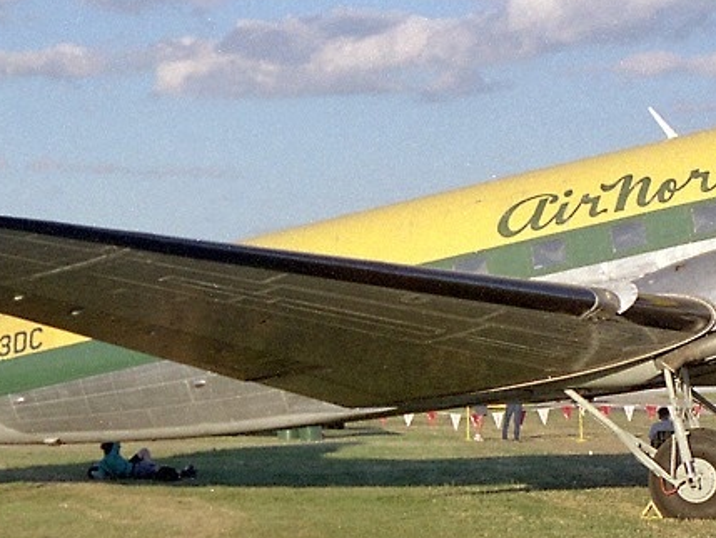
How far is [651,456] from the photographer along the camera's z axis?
1627cm

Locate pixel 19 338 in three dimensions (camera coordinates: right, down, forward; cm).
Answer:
(-437, 90, 2048)

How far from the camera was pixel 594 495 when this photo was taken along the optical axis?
19501mm

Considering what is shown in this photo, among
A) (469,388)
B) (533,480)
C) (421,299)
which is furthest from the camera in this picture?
(533,480)

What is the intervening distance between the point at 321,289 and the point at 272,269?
86 cm

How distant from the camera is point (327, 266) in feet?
45.6

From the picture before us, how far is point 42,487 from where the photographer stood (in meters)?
23.0

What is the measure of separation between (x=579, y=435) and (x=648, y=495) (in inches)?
851

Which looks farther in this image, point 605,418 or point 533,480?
point 533,480

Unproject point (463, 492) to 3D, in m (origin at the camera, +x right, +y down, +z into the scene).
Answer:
(1.39, 2.95, 20.78)

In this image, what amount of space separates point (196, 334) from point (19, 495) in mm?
6276

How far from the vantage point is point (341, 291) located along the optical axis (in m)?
14.6

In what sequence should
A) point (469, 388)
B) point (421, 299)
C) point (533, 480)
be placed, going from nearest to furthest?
point (421, 299) < point (469, 388) < point (533, 480)

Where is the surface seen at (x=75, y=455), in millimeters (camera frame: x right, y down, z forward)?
(-5359, 3541, 30079)

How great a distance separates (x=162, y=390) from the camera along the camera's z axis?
1925cm

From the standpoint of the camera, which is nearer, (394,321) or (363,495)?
(394,321)

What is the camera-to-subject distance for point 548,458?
29.1 metres

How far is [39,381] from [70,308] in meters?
4.79

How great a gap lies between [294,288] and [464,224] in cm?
412

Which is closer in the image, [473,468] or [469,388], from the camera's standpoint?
[469,388]

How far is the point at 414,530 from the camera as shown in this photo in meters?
16.2

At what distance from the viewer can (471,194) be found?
18.6 meters

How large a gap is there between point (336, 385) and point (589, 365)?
2902 mm
